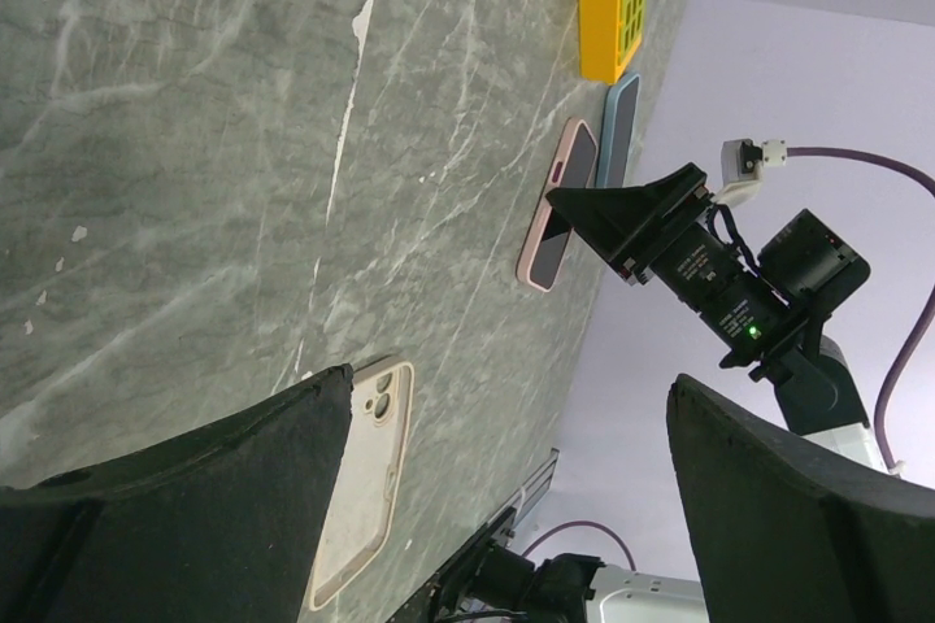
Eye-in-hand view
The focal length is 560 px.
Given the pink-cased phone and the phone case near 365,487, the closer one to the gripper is the phone case.
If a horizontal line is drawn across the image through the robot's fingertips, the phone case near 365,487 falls below it.
